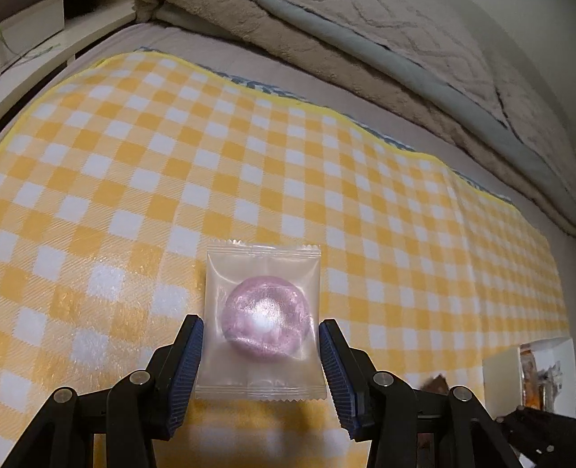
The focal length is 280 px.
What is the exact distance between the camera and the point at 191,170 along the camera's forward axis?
190mm

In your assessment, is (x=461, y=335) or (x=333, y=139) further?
(x=333, y=139)

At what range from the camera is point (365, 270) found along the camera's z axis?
0.20 meters

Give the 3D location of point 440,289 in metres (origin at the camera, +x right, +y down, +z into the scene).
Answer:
(0.137, 0.047, 0.221)

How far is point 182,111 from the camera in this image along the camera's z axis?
0.714ft

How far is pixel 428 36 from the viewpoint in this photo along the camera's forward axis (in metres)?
0.36

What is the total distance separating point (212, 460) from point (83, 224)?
0.16 metres

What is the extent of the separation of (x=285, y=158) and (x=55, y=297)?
19.8 cm

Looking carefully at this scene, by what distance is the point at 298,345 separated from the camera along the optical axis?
0.11 m

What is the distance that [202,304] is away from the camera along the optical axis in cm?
14.8

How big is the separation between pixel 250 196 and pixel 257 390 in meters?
0.13

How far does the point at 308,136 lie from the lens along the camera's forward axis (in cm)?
26.3

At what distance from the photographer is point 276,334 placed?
11.0cm

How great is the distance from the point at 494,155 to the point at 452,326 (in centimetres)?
62.6

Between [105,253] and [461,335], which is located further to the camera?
[461,335]

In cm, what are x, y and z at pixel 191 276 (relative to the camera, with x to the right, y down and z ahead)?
(-5.4, 2.4, 15.1)

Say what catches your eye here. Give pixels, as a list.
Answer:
- frosted clear sachet (262, 322)

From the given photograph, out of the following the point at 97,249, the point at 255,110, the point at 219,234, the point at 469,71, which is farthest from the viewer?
the point at 469,71
